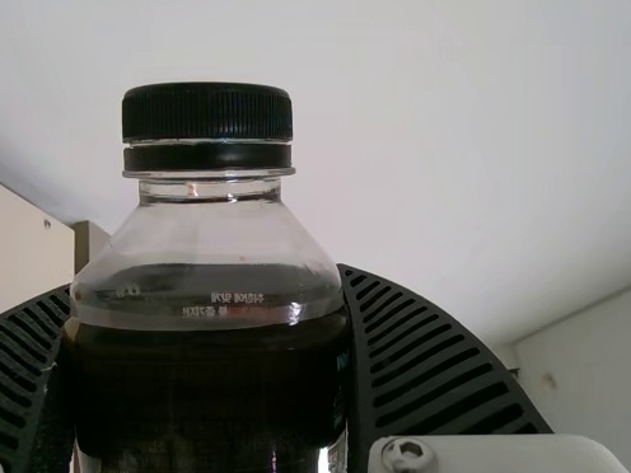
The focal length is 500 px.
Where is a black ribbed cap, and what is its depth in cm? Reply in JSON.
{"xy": [163, 111], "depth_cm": 9.7}
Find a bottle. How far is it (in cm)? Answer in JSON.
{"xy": [206, 336], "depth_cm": 8.8}
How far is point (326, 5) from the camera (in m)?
0.46
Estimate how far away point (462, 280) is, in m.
1.06
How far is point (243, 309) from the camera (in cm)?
9.0
